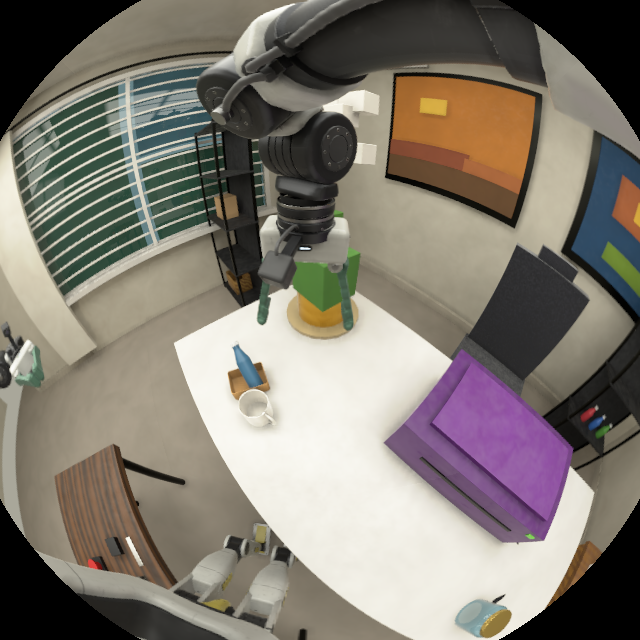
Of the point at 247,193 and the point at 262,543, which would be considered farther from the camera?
the point at 247,193

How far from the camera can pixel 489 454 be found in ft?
1.35

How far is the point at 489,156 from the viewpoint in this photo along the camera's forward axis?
106.7 cm

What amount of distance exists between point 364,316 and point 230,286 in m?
1.90

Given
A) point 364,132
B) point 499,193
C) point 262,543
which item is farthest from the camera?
point 364,132

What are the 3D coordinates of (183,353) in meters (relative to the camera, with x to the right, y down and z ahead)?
(-0.674, 0.166, 0.940)

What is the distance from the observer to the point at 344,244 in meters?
0.23

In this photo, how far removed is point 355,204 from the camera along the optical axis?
260.6 centimetres

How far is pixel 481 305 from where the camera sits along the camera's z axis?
1.87m

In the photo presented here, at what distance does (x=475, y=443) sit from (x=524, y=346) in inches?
40.93

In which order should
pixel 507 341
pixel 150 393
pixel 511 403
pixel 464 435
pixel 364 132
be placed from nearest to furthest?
pixel 464 435
pixel 511 403
pixel 507 341
pixel 150 393
pixel 364 132

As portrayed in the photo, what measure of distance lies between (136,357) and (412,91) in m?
3.85

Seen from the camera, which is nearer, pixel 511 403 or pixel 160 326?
pixel 511 403

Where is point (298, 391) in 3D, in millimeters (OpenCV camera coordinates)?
(-85, 282, 838)

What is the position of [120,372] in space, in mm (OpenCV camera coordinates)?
(-2072, 545, 1586)

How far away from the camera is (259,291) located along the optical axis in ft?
7.90

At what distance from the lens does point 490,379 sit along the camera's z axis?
59.0 centimetres

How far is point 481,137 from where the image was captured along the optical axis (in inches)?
39.89

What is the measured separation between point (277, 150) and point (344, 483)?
2.687ft

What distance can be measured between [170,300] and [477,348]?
121.35 inches

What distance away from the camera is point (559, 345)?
1.21 m

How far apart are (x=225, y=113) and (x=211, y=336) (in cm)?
107.6

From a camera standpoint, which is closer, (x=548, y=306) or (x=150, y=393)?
(x=548, y=306)
